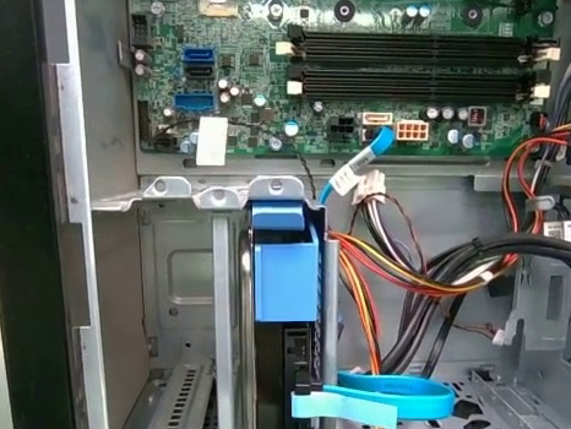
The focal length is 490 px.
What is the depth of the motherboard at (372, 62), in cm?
28.0
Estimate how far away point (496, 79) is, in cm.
28.1
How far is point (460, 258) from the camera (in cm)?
26.6
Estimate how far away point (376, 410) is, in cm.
15.4
